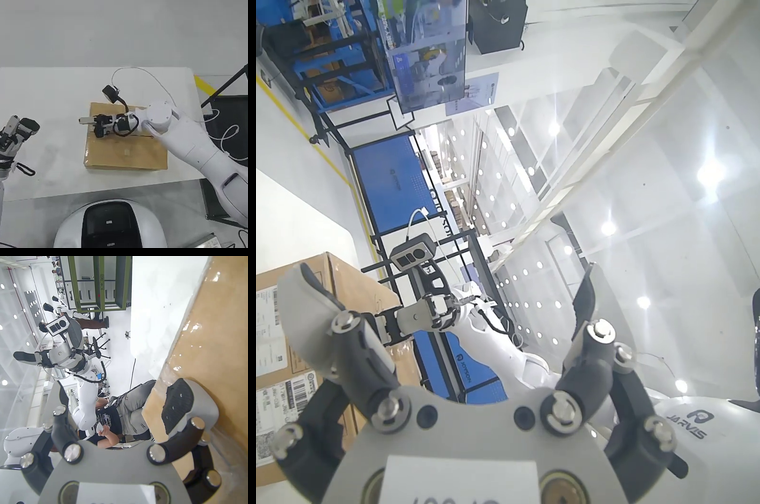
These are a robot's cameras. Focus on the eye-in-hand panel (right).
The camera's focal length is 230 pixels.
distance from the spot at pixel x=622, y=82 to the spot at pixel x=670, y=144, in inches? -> Roughly 78 inches in a straight line.
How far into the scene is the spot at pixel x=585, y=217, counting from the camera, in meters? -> Roughly 6.59 meters.
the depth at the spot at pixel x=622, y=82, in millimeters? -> 5942 millimeters from the camera.
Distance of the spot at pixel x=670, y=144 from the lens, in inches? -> 224 inches.
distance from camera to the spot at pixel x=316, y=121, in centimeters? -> Roughly 224 centimeters from the viewpoint.
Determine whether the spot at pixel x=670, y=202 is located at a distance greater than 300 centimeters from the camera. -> Yes.
